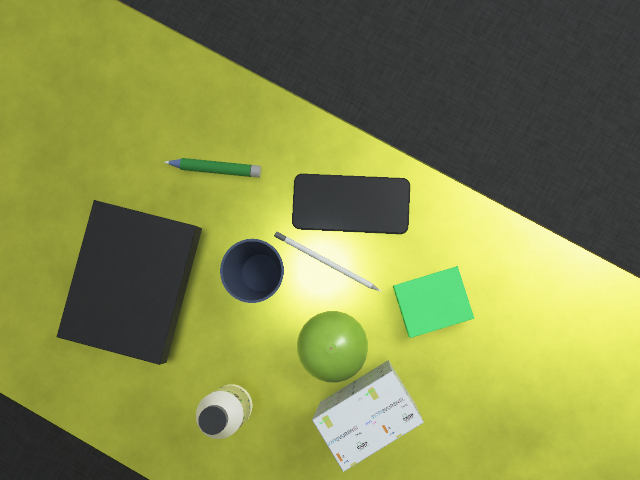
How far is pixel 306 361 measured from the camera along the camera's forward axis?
960 mm

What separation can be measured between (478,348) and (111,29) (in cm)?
60.4

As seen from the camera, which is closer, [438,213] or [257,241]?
[257,241]

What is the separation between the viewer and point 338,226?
1024 mm

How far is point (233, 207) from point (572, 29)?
114.0 cm

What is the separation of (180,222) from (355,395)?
30.6 centimetres

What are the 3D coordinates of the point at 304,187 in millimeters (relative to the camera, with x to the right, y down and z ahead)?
(-19, -64, 1030)

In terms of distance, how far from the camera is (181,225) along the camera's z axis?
1006mm

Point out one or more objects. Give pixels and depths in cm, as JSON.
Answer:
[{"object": "marker", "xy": [216, 167], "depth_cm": 103.1}]

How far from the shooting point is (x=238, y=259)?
3.288ft

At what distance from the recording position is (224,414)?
0.899 metres

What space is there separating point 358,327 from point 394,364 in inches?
3.29

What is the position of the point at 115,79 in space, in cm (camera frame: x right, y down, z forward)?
(-25.7, -20.2, 106.1)

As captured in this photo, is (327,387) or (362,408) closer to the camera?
(362,408)

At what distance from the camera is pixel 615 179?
1837mm

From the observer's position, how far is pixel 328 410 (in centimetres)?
86.5

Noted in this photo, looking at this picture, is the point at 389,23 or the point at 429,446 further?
the point at 389,23

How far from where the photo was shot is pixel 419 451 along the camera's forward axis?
1.009 metres
